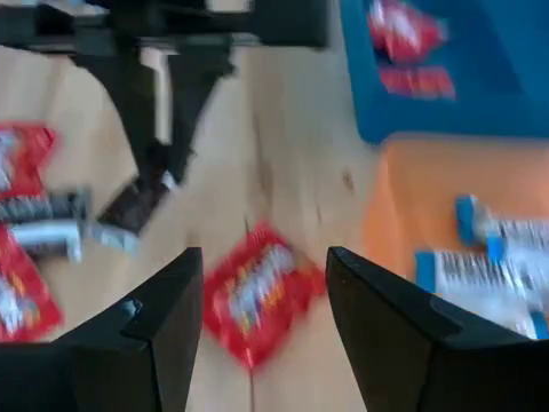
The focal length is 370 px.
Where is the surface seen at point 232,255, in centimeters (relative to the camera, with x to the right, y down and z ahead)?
(-2.9, 3.4, 25.7)

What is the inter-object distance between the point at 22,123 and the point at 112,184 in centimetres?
9.6

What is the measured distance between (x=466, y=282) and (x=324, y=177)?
0.122m

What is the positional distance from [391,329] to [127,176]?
0.257m

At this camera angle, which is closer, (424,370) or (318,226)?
(424,370)

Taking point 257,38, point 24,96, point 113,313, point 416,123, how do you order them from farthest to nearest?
point 24,96, point 416,123, point 257,38, point 113,313

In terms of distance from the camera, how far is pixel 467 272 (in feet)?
0.816

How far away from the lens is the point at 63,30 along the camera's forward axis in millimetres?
194

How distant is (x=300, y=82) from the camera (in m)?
0.360

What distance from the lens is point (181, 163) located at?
8.35 inches

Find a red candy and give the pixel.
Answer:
(259, 285)

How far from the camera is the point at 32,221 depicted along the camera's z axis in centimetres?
24.6

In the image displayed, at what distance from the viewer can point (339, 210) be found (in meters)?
0.289

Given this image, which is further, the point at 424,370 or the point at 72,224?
the point at 72,224

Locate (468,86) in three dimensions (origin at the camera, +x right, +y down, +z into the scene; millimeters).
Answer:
(185, -115, 372)

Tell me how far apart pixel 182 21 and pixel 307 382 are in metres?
0.215

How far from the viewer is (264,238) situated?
26.6 centimetres

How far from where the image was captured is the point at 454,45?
406 mm
